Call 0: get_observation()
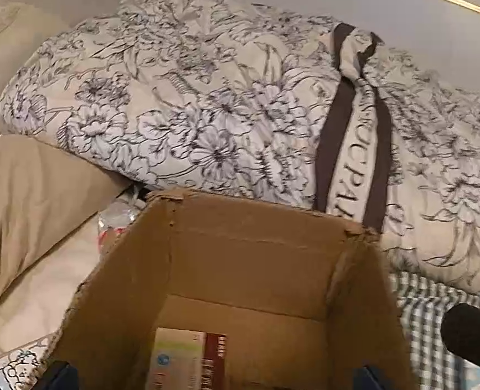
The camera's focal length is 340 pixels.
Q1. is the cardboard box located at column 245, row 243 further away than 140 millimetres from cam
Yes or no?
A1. yes

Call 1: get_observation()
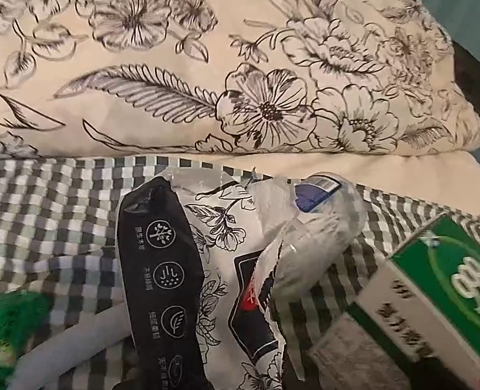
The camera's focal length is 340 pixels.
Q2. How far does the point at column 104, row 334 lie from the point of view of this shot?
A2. around 169 millimetres

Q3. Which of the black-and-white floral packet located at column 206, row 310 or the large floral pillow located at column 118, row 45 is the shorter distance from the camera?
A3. the black-and-white floral packet

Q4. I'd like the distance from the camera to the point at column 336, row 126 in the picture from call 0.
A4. around 494 millimetres

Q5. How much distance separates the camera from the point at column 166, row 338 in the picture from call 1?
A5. around 94 millimetres

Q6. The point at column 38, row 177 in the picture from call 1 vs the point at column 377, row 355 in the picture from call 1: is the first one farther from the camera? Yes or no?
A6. yes

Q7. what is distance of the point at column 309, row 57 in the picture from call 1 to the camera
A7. around 329 millimetres

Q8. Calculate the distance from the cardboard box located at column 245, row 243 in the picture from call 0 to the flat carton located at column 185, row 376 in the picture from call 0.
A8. around 146 millimetres

